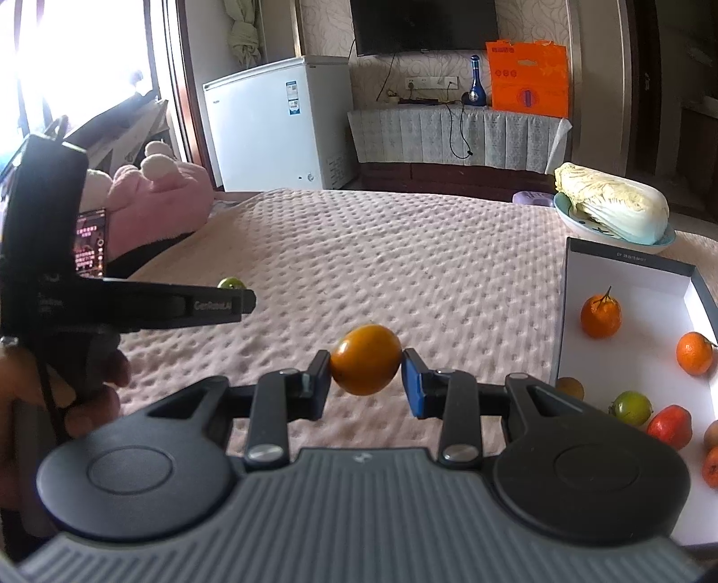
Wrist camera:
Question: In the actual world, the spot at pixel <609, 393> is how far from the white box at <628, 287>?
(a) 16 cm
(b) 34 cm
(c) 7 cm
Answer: (a) 16 cm

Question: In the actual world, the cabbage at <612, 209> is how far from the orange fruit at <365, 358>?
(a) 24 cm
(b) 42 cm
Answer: (b) 42 cm

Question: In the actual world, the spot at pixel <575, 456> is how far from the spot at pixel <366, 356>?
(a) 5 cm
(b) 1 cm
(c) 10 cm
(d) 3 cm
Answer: (c) 10 cm

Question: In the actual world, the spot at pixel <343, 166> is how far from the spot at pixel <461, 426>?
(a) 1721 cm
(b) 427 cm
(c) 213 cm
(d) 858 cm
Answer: (c) 213 cm

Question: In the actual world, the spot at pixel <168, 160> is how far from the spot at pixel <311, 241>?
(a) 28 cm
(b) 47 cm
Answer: (a) 28 cm

